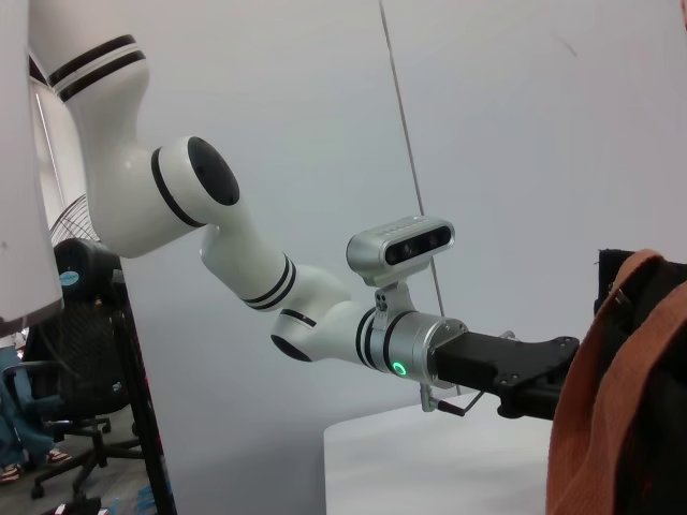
Question: Need to know the nearer one: the surface at (450, 454) or the surface at (661, 232).
Answer: the surface at (450, 454)

Question: Between the surface at (69, 166) and the surface at (304, 50), which is further from where the shot was taken?
Answer: the surface at (69, 166)

Question: Can you tell how far the surface at (428, 176) is from the camera? Measure in mm. No need to be exact.
Answer: 854 millimeters

Question: Give me the depth of the surface at (152, 233). Measure in mm. No need to be exact.
Answer: 521 millimeters

